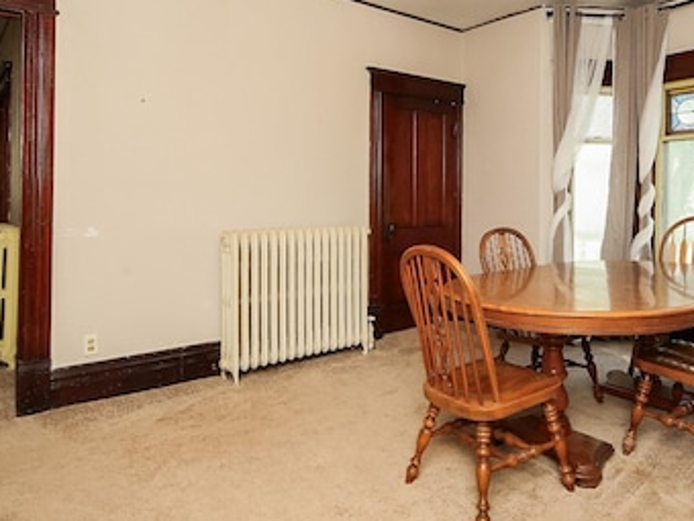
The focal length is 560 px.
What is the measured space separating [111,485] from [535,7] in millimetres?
4118

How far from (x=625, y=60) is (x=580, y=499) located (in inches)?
131

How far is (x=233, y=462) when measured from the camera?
2642mm

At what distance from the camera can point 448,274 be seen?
1973 millimetres

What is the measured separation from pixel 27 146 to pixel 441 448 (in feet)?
8.67

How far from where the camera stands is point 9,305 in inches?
167

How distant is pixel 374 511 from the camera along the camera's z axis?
2.16 metres

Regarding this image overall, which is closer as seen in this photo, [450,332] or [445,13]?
[450,332]

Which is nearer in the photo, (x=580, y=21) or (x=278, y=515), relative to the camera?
(x=278, y=515)

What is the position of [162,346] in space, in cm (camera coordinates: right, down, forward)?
(-107, 49, 375)

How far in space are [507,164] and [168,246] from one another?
2.66 metres

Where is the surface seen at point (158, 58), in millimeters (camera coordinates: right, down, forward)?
(-1108, -1241, 3551)

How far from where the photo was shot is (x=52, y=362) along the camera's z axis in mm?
3432

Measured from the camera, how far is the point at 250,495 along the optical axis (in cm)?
236

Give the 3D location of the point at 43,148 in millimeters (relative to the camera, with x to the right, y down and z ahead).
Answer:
(-1567, -622, 3283)

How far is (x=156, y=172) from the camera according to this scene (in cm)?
364

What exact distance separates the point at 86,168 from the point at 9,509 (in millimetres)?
1769

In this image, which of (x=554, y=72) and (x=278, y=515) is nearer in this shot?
(x=278, y=515)

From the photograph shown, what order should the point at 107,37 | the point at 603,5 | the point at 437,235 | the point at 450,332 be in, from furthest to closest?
1. the point at 437,235
2. the point at 603,5
3. the point at 107,37
4. the point at 450,332

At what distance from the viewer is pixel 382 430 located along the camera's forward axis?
9.35ft

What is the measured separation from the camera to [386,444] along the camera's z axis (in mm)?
2690

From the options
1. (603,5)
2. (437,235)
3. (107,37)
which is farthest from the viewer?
(437,235)

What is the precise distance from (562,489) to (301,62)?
323 centimetres
